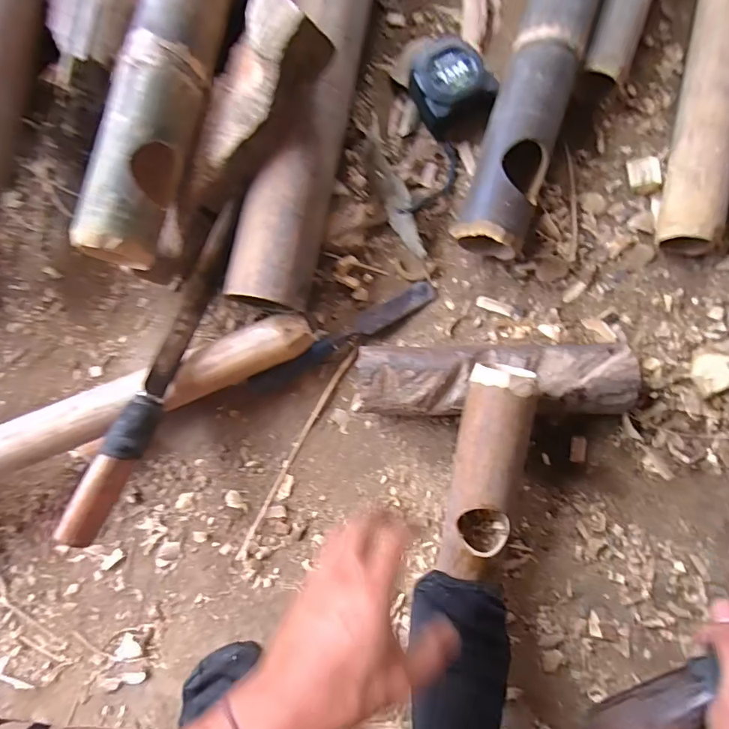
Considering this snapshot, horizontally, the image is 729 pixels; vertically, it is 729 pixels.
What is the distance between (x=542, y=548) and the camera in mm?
494

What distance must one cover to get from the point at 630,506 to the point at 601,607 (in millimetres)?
109

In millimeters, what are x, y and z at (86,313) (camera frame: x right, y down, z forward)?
(-326, -60, 549)

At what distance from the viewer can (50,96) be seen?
54.4cm

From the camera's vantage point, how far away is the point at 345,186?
52.3cm

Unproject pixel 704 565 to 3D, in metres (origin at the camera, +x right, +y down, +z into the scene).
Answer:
(0.355, 0.210, 0.490)

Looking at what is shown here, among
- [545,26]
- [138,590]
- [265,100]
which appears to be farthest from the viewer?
[138,590]

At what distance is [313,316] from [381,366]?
120mm

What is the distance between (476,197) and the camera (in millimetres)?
471

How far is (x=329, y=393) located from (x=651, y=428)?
1.152 ft

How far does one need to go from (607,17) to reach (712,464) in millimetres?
476

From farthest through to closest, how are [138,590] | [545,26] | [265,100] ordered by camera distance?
[138,590]
[545,26]
[265,100]

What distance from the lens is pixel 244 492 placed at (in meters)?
0.514

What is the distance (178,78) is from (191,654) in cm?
57.2

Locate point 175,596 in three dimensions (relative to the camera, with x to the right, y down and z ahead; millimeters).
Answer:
(-207, 254, 514)

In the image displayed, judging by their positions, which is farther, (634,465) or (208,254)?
(634,465)

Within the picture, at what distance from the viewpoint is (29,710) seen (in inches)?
20.13

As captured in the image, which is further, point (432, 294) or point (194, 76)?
point (432, 294)

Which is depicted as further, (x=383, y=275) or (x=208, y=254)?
(x=383, y=275)

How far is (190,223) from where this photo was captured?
0.472 metres

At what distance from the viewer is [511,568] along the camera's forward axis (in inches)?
19.48

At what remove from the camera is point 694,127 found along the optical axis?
471mm

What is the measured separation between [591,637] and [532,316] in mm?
339
